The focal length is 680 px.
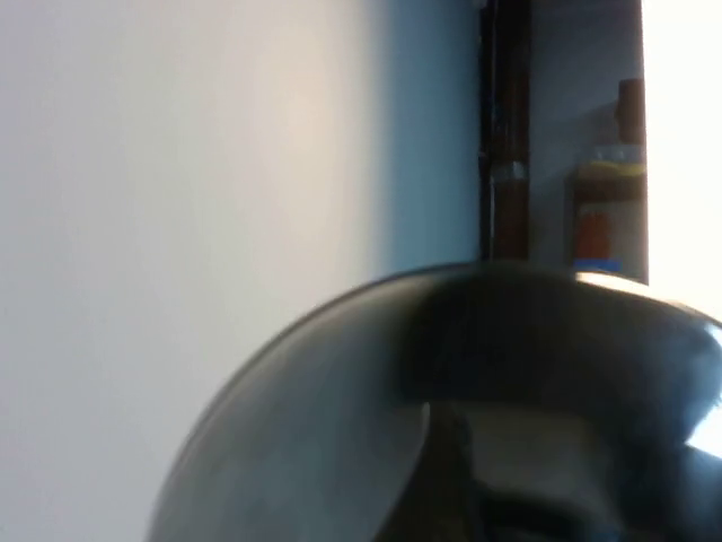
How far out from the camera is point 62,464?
640 mm

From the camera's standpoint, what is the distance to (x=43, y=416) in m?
0.63

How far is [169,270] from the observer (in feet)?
2.73

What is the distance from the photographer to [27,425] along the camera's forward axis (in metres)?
0.61

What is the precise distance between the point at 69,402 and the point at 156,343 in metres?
0.15

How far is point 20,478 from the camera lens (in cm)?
59.5

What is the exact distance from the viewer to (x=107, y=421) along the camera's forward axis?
702 mm

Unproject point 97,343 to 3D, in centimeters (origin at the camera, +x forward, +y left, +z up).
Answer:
(70.4, 26.6, -6.6)

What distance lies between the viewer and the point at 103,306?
72.0 centimetres

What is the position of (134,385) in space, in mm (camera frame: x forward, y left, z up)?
(749, 243, -116)

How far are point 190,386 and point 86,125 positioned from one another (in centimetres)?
32.7

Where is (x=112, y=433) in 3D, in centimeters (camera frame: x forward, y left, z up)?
(70.7, 25.2, -15.8)

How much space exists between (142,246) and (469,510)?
0.76 m

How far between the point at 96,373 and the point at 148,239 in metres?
0.18

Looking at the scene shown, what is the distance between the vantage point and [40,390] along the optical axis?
62.8 cm

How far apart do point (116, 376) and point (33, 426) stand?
0.12m

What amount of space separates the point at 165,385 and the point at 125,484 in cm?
12.3

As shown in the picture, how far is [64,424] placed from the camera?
64.8 cm
